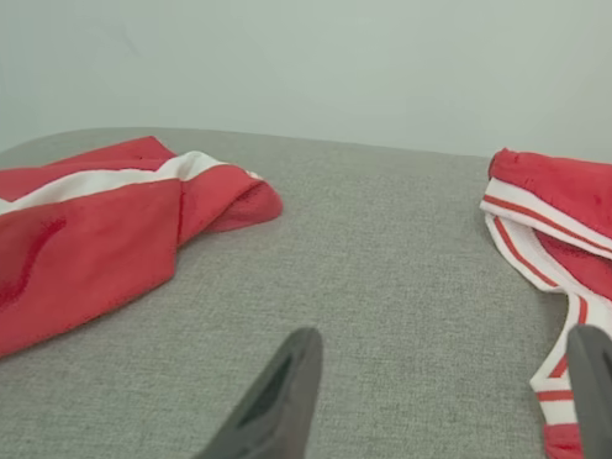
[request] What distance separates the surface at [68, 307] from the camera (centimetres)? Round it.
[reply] Maybe 27 centimetres.
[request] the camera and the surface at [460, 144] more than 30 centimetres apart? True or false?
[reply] true
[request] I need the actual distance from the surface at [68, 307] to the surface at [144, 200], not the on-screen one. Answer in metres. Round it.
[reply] That's roughly 0.06 metres.
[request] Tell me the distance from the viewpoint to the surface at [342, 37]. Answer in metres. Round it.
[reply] The surface at [342, 37] sits about 0.61 metres away.
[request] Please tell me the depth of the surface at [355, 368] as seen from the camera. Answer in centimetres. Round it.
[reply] The surface at [355, 368] sits about 24 centimetres away.
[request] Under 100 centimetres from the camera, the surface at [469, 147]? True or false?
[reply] true
